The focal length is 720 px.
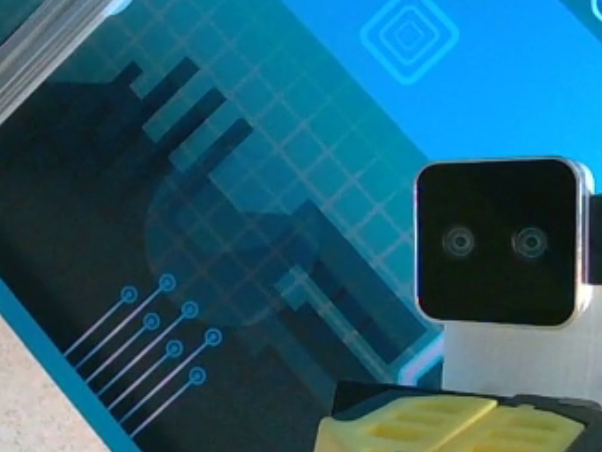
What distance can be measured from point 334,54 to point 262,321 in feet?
0.898

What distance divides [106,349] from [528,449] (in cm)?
68.5

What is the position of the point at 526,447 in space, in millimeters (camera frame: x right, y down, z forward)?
(38, 37, 118)

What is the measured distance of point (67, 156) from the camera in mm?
776

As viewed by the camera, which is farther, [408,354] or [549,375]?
[408,354]

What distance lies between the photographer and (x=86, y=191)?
2.525ft

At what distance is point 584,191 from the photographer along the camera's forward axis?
0.566ft

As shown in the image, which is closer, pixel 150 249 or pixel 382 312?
pixel 382 312

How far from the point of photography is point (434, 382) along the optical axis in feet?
2.237

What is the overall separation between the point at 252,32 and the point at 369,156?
0.571 feet

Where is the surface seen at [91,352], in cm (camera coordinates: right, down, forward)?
(-21.7, 13.2, 75.6)

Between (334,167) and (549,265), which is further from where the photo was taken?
(334,167)

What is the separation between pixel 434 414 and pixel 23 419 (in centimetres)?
55.2

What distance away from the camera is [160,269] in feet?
2.452

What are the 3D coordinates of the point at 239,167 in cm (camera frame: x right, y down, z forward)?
(-6.1, -5.8, 73.6)

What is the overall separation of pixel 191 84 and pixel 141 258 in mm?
185

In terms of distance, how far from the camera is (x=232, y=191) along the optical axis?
736 millimetres

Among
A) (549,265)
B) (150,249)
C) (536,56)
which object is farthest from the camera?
(150,249)

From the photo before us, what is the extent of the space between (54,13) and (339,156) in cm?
32.5

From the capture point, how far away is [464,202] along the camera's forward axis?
181mm

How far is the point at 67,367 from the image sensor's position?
754mm

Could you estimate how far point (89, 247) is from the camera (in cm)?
76.5

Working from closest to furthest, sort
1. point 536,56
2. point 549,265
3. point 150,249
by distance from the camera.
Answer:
point 549,265, point 536,56, point 150,249
